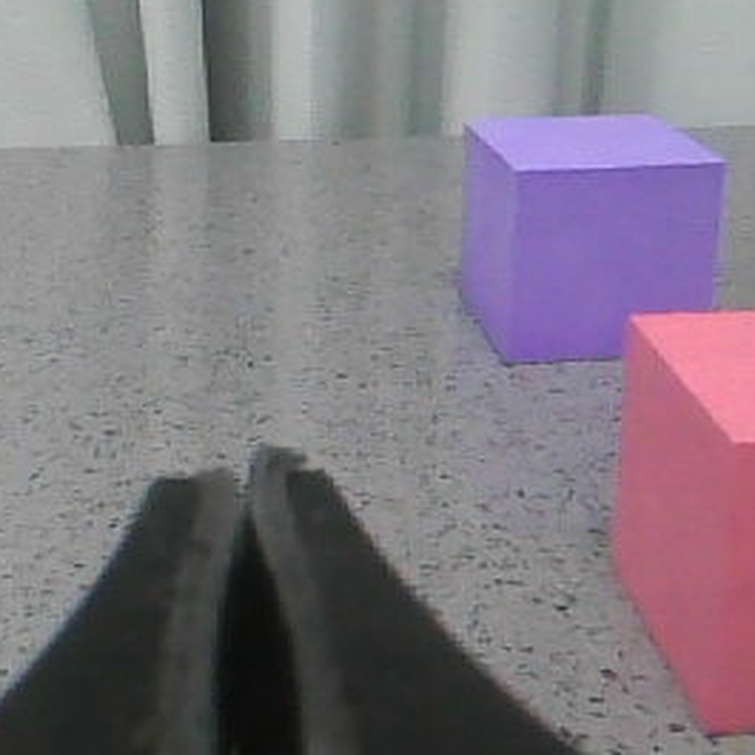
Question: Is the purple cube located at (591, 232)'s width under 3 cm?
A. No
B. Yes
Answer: A. No

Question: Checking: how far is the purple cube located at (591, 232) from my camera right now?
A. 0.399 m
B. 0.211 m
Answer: A. 0.399 m

